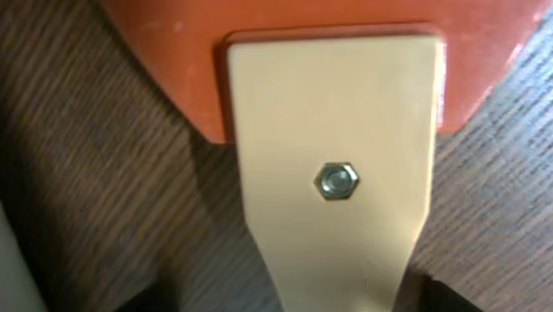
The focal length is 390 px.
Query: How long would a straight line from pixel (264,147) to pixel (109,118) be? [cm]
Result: roughly 3.9cm
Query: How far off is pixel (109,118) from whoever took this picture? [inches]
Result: roughly 3.3in
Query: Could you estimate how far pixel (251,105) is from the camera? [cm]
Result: roughly 6.4cm
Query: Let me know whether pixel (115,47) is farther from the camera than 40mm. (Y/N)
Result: Y
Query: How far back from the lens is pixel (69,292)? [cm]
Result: roughly 9.9cm
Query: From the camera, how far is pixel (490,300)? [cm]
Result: roughly 9.5cm
